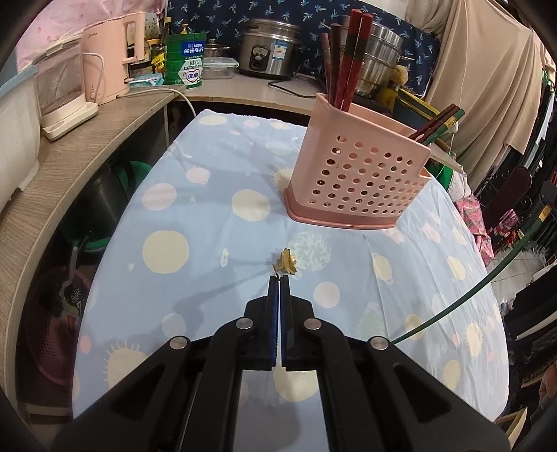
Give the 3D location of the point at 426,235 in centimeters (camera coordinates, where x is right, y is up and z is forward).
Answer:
(26.0, -1.8, 31.4)

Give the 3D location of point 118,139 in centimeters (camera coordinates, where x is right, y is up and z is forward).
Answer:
(-25.9, 13.9, 25.3)

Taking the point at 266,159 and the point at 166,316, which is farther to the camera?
the point at 266,159

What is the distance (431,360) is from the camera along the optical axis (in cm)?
17.4

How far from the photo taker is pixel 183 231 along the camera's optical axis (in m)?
0.219

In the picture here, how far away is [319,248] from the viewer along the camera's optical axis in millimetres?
246

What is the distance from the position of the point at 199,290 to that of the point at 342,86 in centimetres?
21.9

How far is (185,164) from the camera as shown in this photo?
0.286 meters

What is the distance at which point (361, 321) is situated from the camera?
198mm

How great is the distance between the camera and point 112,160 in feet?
1.293

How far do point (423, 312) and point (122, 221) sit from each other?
1.310ft

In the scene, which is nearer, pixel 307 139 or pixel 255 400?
pixel 255 400

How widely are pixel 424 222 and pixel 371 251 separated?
0.178m

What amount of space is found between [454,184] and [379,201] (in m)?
0.881

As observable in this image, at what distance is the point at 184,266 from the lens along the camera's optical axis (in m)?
0.195

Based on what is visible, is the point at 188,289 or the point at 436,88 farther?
the point at 436,88

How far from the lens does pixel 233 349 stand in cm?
6.1

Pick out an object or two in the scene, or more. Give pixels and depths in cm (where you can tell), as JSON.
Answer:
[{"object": "wooden counter", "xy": [87, 146]}, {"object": "gold spoon", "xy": [286, 264]}, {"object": "green tin", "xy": [184, 63], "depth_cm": 42.7}, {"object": "pink perforated utensil holder", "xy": [358, 181], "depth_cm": 22.5}, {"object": "pink kettle", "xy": [115, 59]}, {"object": "blue dotted tablecloth", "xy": [195, 243], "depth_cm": 21.3}]
